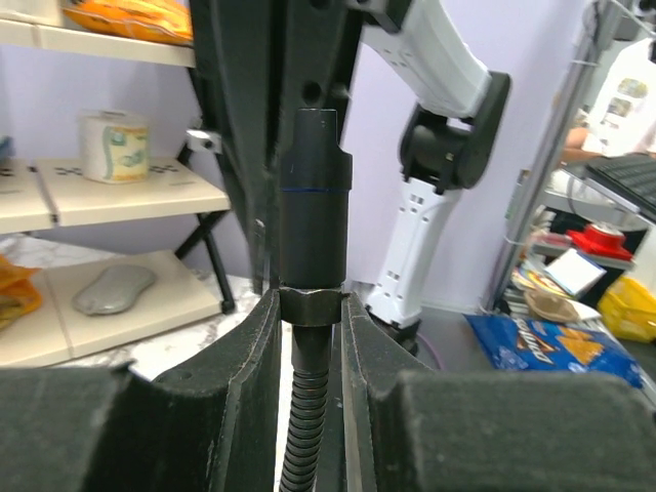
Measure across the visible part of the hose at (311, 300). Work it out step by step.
Physical span ≈ 2.1 cm
Endpoints: (281, 300), (341, 300)
Span in the image = 341 − 281 = 60 px
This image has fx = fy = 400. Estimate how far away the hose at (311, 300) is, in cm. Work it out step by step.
Distance = focal length × physical span ÷ span in the image = 400 × 2.1 ÷ 60 = 14.0 cm
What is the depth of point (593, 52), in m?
0.642
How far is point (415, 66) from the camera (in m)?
0.345
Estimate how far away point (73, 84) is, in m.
0.762
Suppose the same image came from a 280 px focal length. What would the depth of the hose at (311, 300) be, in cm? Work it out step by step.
Distance = focal length × physical span ÷ span in the image = 280 × 2.1 ÷ 60 = 9.8 cm
